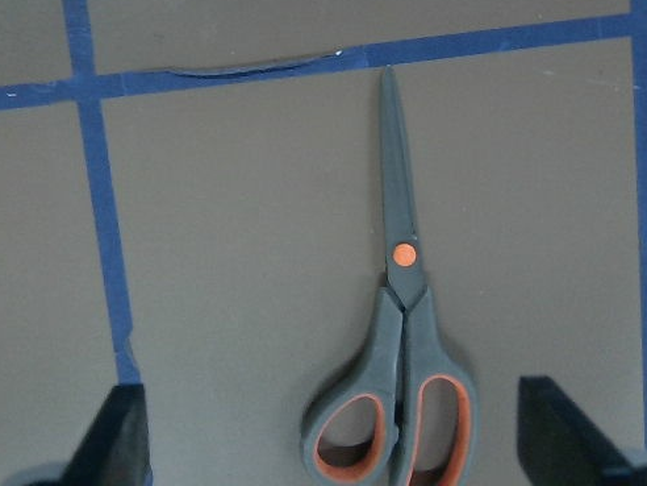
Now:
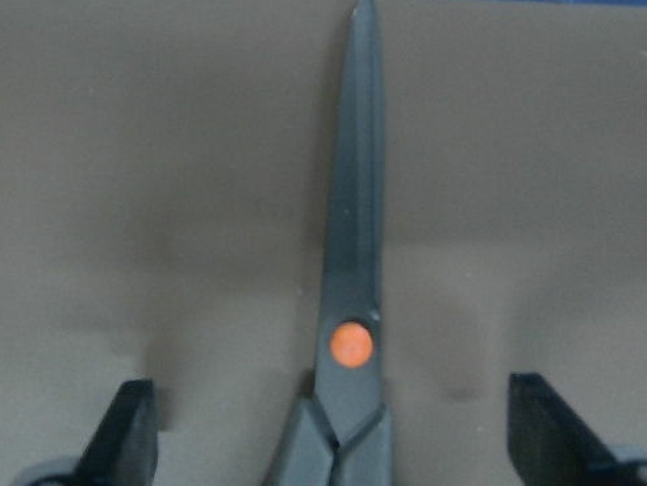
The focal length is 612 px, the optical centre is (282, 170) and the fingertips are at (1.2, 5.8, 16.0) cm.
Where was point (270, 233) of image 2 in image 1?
[351, 202]
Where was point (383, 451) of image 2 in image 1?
[429, 310]
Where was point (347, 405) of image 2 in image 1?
[407, 287]
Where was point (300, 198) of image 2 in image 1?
[365, 180]
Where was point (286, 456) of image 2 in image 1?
[378, 318]
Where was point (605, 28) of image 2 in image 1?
[522, 62]
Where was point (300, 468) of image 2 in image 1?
[386, 323]
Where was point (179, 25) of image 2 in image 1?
[289, 99]
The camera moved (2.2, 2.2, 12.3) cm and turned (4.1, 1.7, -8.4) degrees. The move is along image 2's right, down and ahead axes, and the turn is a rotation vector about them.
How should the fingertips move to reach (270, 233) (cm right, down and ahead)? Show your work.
Same point in image 1: (351, 202)
Lens distortion: small
Without the rotation = (351, 202) rotated by (-4.1, -1.7, 8.4) degrees = (324, 254)
Parallax in x = 324 - 270 = 54 px
Pixels from centre = 324 - 282 = 42 px
Depth = (focal length * move right - pixels from centre * move ahead) / parallax = (612 * 2.2 - 42 * 12.3) / 54 = (1346.4 - 516.6) / 54 = 829.8 / 54 = 15.4 cm
Right of the camera = (x - centre x) * depth / focal length = (270 - 282) * 15.4 / 612 = -0.3 cm
Down from the camera = (y - centre y) * depth / focal length = (233 - 170) * 15.4 / 612 = 1.6 cm
From the fingertips = (right, down, depth) - fingertips = (-0.3, 1.6, 15.4) - (1.2, 5.8, 16.0) = (-1.5, -4.2, -0.6) cm
Between the fingers? no
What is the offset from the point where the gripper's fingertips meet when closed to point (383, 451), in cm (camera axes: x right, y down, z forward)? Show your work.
Same point in image 1: (429, 310)
Lens distortion: small
Without the rotation = (429, 310) rotated by (-4.1, -1.7, 8.4) degrees = (387, 375)
Parallax in y = 375 - 451 = -76 px
Pixels from centre = 375 - 170 = 205 px
Depth = (focal length * move down - pixels from centre * move ahead) / parallax = (612 * 2.2 - 205 * 12.3) / (-76) = (1346.4 - 2521.5) / (-76) = -1175.1 / (-76) = 15.5 cm
Right of the camera = (x - centre x) * depth / focal length = (383 - 282) * 15.5 / 612 = 2.6 cm
Down from the camera = (y - centre y) * depth / focal length = (451 - 170) * 15.5 / 612 = 7.1 cm
From the fingertips = (right, down, depth) - fingertips = (2.6, 7.1, 15.5) - (1.2, 5.8, 16.0) = (1.4, 1.3, -0.5) cm
Between the fingers? maybe
